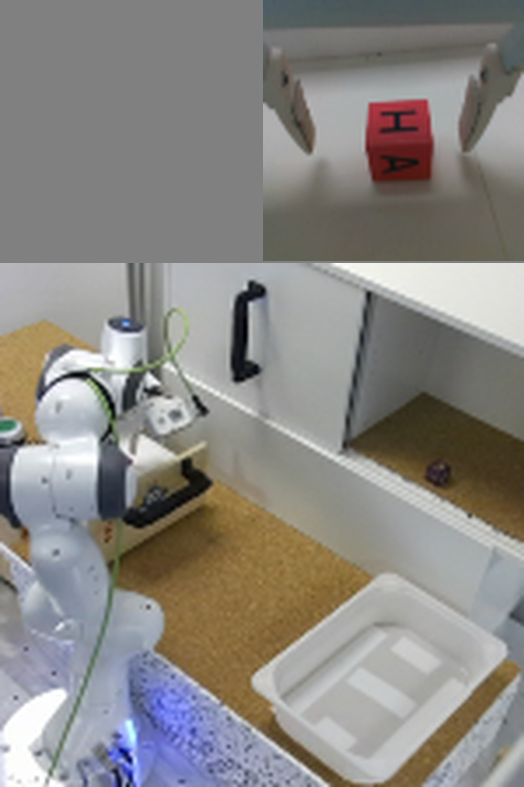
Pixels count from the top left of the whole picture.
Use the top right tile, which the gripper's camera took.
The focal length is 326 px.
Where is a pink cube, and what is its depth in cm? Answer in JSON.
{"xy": [398, 141], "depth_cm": 16.1}
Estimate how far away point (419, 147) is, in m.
0.161
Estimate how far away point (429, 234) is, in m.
0.164
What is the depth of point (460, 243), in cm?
16.0
